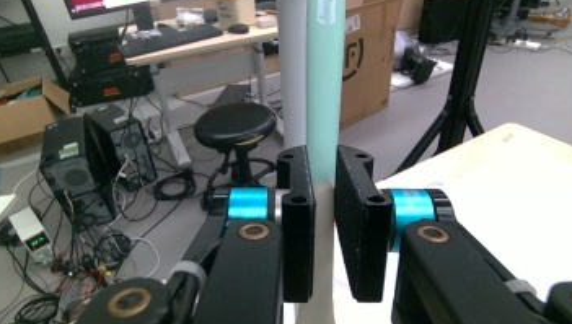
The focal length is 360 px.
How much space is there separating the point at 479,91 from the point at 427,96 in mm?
400

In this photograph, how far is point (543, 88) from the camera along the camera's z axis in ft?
8.203

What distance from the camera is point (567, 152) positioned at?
723 millimetres

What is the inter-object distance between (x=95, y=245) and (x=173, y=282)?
160.9 cm

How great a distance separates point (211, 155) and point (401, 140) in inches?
43.49

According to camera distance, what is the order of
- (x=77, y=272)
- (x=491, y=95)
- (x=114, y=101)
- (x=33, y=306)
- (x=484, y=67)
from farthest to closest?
(x=484, y=67) > (x=114, y=101) > (x=491, y=95) > (x=77, y=272) > (x=33, y=306)

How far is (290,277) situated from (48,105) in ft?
8.878

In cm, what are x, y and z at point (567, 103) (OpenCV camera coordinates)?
(185.7, -38.7, 230.4)

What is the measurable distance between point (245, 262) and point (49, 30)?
10.485ft

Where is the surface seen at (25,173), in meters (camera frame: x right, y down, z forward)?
(-1.518, 0.067, 2.047)

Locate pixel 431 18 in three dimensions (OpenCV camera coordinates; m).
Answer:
(1.298, -1.284, 3.141)

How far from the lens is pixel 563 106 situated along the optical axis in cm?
228.2

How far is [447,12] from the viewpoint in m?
3.141

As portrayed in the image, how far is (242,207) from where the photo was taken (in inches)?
3.33

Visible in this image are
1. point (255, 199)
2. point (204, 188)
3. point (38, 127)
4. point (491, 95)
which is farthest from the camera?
point (491, 95)

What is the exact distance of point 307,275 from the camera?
8.2cm

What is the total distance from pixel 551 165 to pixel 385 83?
1.665m

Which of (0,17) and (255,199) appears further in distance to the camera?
(0,17)

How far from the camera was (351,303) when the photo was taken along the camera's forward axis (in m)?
0.458

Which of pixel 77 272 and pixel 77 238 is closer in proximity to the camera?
pixel 77 272

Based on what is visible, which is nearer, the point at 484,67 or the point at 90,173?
the point at 90,173

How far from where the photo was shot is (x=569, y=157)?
70.8cm

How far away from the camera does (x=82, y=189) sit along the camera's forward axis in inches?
57.59
